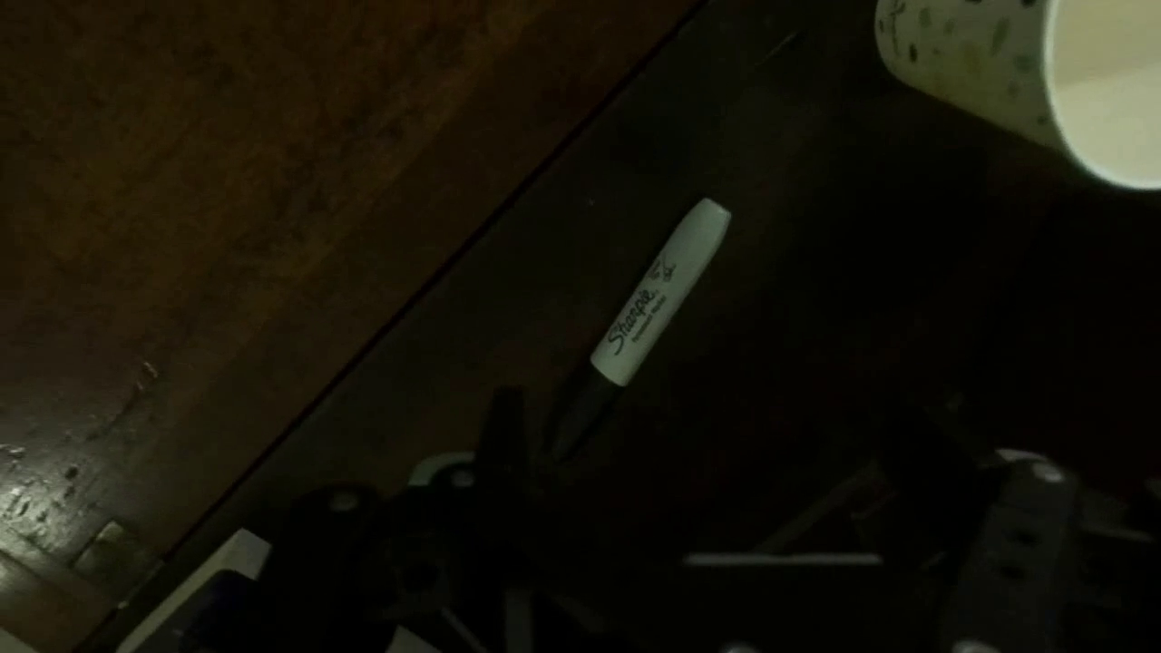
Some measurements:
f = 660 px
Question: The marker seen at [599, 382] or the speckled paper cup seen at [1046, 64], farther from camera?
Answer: Probably the marker.

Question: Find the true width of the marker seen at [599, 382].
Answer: Looks like 2.0 cm.

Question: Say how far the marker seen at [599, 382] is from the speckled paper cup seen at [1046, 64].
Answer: ~19.4 cm

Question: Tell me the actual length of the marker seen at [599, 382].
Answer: About 14.1 cm, I think.

